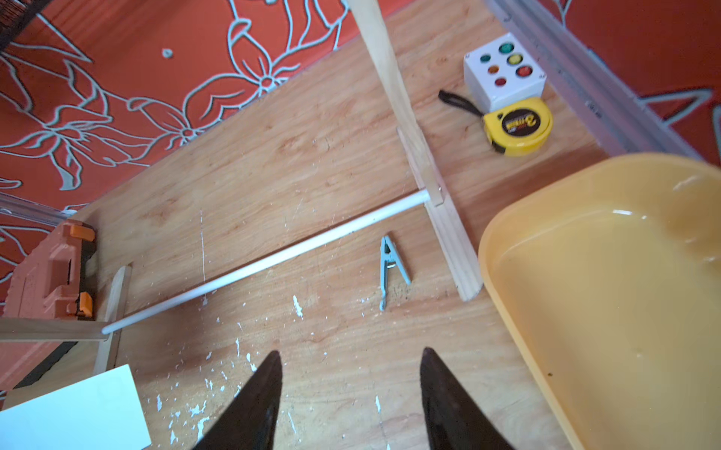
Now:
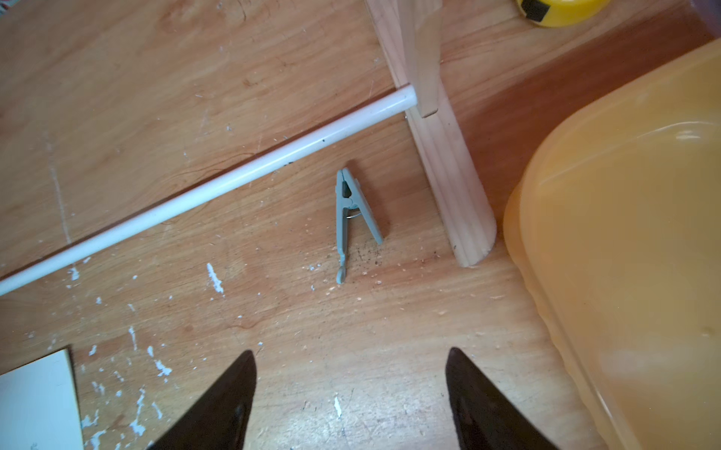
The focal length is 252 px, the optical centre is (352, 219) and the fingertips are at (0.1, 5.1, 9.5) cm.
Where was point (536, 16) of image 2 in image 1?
[500, 151]
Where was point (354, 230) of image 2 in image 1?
[392, 275]
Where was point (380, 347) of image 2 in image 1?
[409, 358]
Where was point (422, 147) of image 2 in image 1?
[435, 224]
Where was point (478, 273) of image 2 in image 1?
[476, 307]
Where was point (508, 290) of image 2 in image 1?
[497, 319]
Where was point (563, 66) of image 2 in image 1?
[523, 177]
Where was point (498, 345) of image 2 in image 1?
[491, 359]
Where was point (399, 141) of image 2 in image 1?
[421, 220]
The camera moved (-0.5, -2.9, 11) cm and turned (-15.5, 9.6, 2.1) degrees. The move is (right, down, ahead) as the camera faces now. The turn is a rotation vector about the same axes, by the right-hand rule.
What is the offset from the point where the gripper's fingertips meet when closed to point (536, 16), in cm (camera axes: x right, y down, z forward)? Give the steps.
Match in image 1: (500, 151)
Lens distortion: small
With the camera's turn undone = (500, 151) rotated by (15.5, -9.6, -2.1) degrees = (457, 74)
Shift in x = 457 - 536 = -79 px
Pixels from centre = 457 - 352 = 105 px
Depth = (focal length · move right - pixels from centre · move ahead) / shift = (252 · (-0.5) - 105 · 11) / (-79) = (-126 - 1155) / (-79) = -1281 / (-79) = 16.2 cm
Right of the camera ≈ 11.8 cm
Down from the camera ≈ -12.2 cm
Offset = (right, down, depth) - fingertips = (11.8, -12.2, 16.2) - (0.1, 5.1, 9.5) = (11.7, -17.3, 6.7) cm
Would the fingertips close on that exact spot? no
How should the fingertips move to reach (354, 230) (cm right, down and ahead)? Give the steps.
Match in image 1: (392, 275)
Lens distortion: small, but non-square pixels can throw off triangulation
Depth by eye ≈ 19.4 cm
Right of the camera = (x - centre x) · depth / focal length = (354 - 352) · 19.4 / 252 = 0.2 cm
Down from the camera = (y - centre y) · depth / focal length = (230 - 219) · 19.4 / 252 = 0.8 cm
Offset = (right, down, depth) - fingertips = (0.2, 0.8, 19.4) - (0.1, 5.1, 9.5) = (0.1, -4.3, 9.9) cm
Would the fingertips close on that exact spot? no
